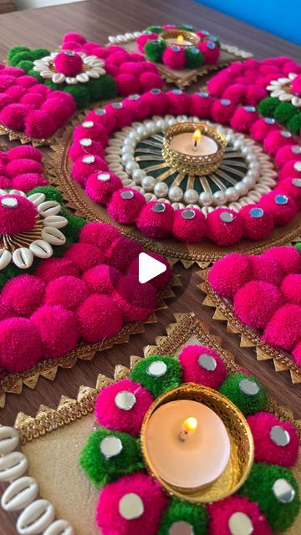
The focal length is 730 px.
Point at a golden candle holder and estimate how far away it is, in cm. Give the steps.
Pixel: (235, 438)
Edge pixels: (190, 383), (226, 496)
Size in the image = sqrt((226 - 190)^2 + (496 - 383)^2) = 119 px
Real size: about 5.2 cm
Depth = focal length * real size / size in the image = 730 * 5.2 / 119 = 31.9 cm
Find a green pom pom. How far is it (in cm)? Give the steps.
Pixel: (113, 463)
Edge pixels: (80, 463), (140, 451)
Size in the image = sqrt((140 - 80)^2 + (463 - 451)^2) = 61 px
Real size: about 2.6 cm
Depth = focal length * real size / size in the image = 730 * 2.6 / 61 = 31.1 cm
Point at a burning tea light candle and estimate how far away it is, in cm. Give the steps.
Pixel: (186, 444)
Edge pixels: (165, 404), (209, 482)
Size in the image = sqrt((209 - 165)^2 + (482 - 404)^2) = 90 px
Real size: about 3.9 cm
Depth = focal length * real size / size in the image = 730 * 3.9 / 90 = 31.6 cm
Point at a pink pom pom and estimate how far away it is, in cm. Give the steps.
Pixel: (120, 415)
Edge pixels: (97, 419), (150, 394)
Size in the image = sqrt((150 - 97)^2 + (419 - 394)^2) = 59 px
Real size: about 2.6 cm
Depth = focal length * real size / size in the image = 730 * 2.6 / 59 = 32.2 cm
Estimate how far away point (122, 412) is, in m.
0.33
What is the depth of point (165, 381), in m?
0.34
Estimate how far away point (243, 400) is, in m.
0.34
